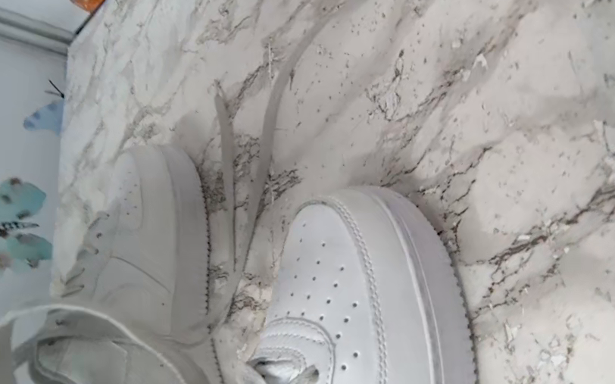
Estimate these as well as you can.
[request] Please tell me the depth of pixel [583, 245] as seen from the camera. A rough figure will do. Write numbers in words.
[reply] Nineteen centimetres
[request] Please tell me the depth of pixel [138, 149] as seen from the camera. A rough figure will do. Write numbers in words.
[reply] Forty-seven centimetres
[request] Please tell me the depth of pixel [159, 39] as seen from the camera. A rough figure will do. Write numbers in words.
[reply] Fifty-nine centimetres
